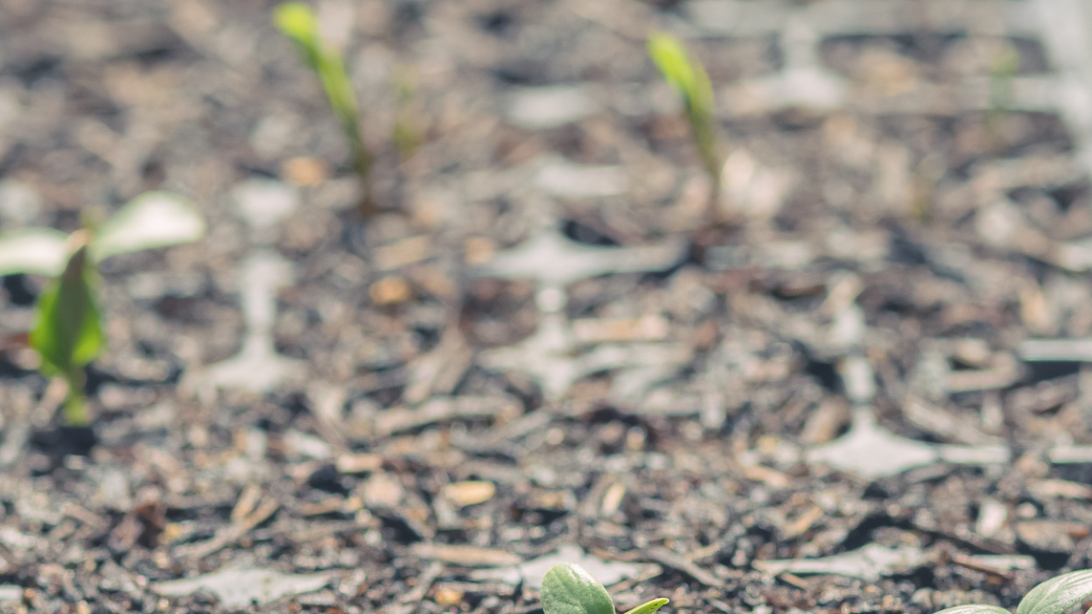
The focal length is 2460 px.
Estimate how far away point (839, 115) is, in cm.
42.9
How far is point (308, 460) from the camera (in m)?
0.35
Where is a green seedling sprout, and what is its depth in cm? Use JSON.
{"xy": [75, 280], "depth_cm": 35.1}
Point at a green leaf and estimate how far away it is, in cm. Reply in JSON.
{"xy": [9, 257], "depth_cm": 36.4}
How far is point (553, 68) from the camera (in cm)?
45.1
